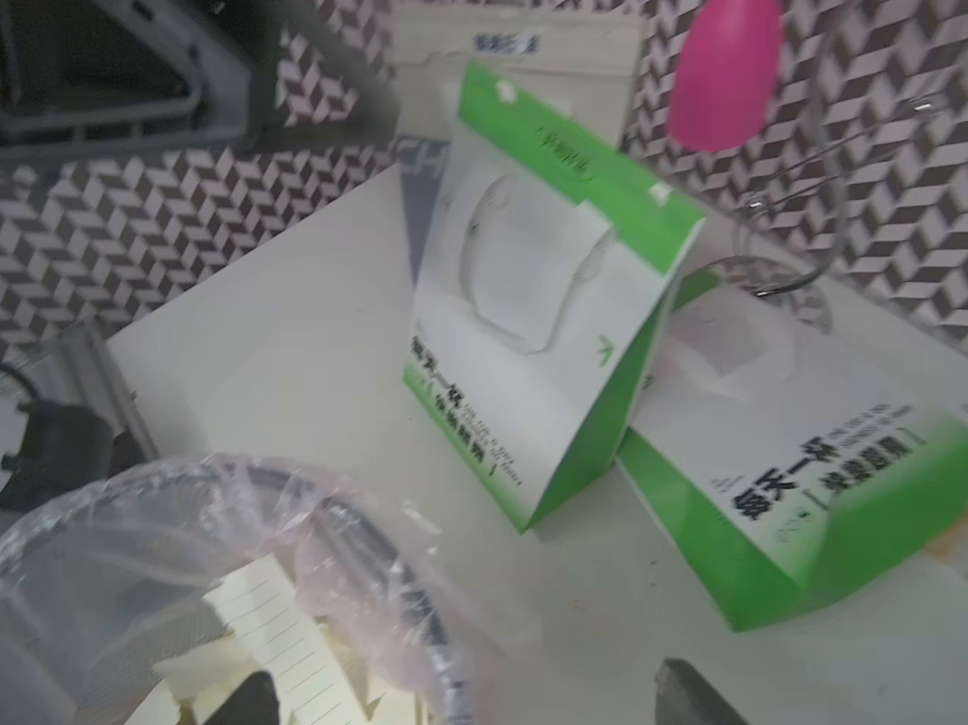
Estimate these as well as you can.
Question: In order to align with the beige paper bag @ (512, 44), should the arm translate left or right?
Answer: The beige paper bag @ (512, 44)? right.

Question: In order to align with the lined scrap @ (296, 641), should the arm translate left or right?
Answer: The lined scrap @ (296, 641)? left.

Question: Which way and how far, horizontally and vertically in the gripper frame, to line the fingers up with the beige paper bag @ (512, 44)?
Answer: It's 5.2 centimeters right and 14.4 centimeters up in the gripper's frame.

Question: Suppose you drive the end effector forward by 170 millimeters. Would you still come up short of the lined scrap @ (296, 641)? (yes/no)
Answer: No.

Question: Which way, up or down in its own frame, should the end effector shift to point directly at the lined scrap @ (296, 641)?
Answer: For pointing at the lined scrap @ (296, 641), the required vertical shift in the end effector's frame is down.

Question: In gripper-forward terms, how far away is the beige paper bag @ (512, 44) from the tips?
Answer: 36.2 centimeters ahead.

